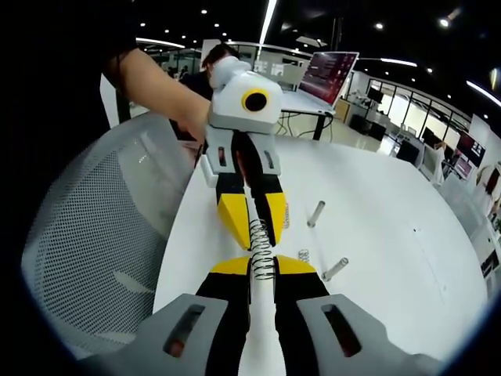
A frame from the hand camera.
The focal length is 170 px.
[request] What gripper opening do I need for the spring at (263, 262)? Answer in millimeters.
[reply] 15 millimetres.
